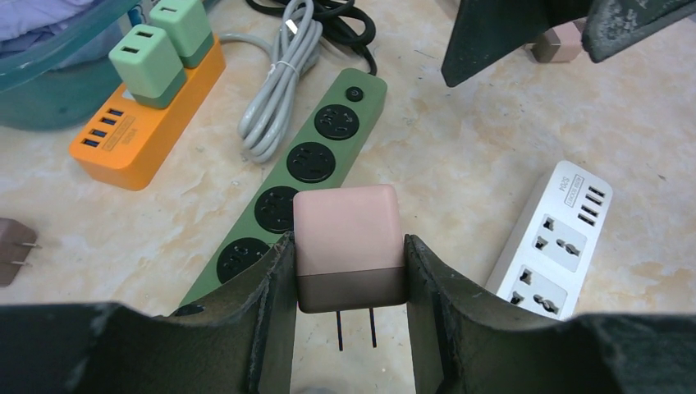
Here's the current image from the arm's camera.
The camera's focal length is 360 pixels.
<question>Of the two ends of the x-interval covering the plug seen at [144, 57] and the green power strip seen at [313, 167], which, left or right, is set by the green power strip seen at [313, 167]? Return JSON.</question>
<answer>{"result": "right"}</answer>
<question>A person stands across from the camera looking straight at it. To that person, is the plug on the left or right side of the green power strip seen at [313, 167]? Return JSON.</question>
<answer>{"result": "right"}</answer>
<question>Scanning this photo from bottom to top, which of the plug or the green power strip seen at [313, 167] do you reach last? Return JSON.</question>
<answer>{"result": "the plug"}</answer>
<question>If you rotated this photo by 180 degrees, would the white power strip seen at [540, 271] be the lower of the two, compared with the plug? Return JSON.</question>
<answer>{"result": "no"}</answer>
